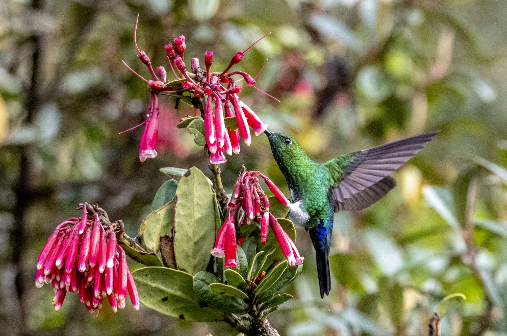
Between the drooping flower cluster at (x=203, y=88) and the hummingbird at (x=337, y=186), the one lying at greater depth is the hummingbird.
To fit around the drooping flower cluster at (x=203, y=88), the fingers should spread 7.3 cm.
